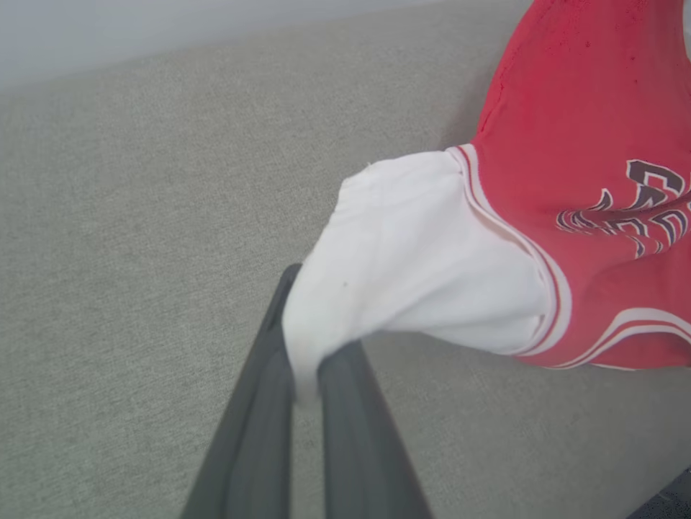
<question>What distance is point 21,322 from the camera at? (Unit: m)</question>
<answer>0.204 metres</answer>
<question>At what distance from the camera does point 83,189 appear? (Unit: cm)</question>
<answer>25.0 centimetres</answer>
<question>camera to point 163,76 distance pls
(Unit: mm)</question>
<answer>321 millimetres</answer>
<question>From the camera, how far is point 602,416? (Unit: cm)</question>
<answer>24.3 centimetres</answer>
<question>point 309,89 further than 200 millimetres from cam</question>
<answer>yes</answer>
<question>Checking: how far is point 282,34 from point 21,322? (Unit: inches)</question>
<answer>13.4 inches</answer>
